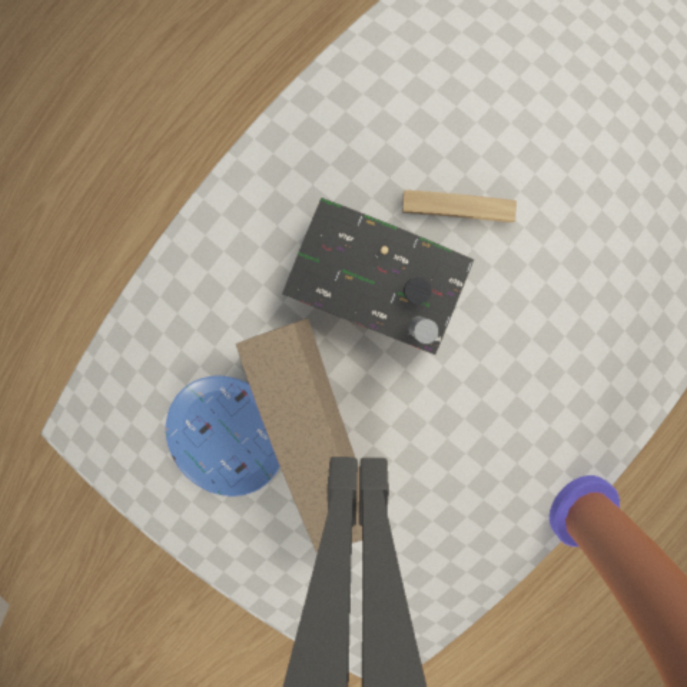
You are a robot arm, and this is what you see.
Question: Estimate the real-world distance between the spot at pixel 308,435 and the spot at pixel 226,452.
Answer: 14.8 cm

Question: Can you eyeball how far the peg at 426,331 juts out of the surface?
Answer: 5.6 cm

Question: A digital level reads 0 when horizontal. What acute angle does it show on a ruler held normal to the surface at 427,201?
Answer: 90°

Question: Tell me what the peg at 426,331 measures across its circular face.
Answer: 1.9 cm

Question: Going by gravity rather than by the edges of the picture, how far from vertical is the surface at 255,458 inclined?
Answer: 89°

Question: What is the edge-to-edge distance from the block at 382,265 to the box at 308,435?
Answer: 1.5 cm

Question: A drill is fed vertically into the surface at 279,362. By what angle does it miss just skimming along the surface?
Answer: 90°

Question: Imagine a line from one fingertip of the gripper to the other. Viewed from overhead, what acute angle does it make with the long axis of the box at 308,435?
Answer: 71°

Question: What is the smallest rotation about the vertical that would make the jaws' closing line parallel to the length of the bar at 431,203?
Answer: 1°

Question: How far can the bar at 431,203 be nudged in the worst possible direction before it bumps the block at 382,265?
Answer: 2.1 cm

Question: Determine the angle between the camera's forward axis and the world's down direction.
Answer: 7°

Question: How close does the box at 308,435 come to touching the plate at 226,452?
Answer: 0.7 cm

